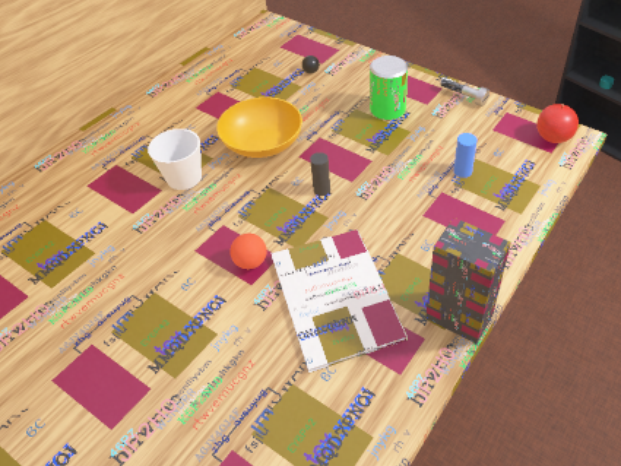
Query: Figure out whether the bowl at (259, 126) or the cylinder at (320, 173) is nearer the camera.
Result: The cylinder
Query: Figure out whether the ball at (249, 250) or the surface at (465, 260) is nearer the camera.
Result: The surface at (465, 260)
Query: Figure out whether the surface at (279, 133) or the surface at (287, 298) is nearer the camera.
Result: The surface at (287, 298)
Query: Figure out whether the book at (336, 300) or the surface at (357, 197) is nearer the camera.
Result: The book at (336, 300)
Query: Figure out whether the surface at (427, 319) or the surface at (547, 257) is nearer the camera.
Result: The surface at (427, 319)
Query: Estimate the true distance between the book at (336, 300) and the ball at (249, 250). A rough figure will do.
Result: 16 cm
